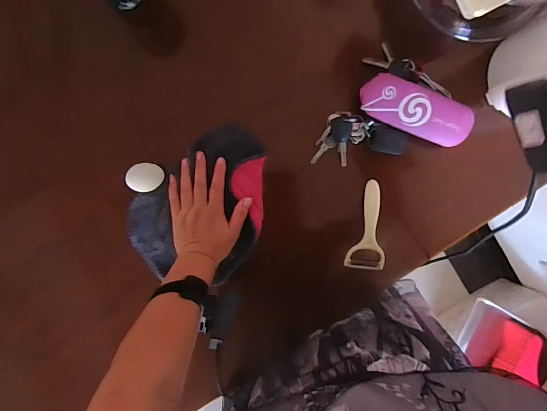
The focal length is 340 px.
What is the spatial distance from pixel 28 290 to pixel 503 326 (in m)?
1.25

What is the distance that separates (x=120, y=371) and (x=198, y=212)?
22.9cm

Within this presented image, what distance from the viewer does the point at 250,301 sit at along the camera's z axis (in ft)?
1.82

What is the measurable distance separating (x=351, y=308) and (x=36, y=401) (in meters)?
0.56

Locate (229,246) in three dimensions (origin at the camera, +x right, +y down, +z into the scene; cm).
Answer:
(-6.4, 6.0, 49.0)

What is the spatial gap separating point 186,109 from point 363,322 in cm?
48.0

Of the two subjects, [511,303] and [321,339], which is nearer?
[321,339]

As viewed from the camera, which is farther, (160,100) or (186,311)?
(160,100)

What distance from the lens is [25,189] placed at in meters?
0.55

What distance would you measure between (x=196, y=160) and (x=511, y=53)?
0.48m

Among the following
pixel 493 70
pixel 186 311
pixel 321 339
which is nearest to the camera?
pixel 186 311

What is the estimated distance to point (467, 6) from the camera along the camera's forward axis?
39.3cm

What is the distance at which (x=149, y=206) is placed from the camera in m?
0.50

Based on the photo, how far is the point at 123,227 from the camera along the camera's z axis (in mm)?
540

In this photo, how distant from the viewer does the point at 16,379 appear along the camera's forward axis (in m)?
0.55

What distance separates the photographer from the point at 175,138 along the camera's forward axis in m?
0.60

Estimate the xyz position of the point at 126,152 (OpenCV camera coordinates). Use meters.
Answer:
(-0.244, -0.088, 0.555)

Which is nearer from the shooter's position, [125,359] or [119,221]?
[125,359]

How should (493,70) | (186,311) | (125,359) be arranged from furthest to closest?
(493,70), (186,311), (125,359)

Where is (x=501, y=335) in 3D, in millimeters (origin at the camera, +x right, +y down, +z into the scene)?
(718, 409, 1056)

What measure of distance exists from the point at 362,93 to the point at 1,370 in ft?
2.29

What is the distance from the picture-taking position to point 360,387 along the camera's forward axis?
21.8 centimetres

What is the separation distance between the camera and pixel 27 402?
1.851 feet
